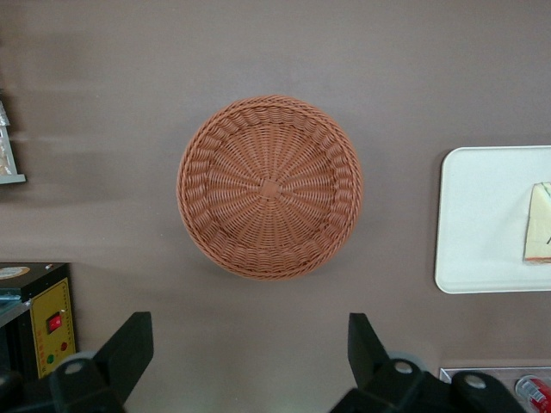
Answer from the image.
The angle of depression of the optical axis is 81°.
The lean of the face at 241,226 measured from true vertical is 89°.
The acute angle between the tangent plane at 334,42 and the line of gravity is 90°.
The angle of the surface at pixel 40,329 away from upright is 1°.
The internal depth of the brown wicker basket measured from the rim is 46 millimetres.
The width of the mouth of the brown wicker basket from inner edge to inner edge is 274 millimetres.
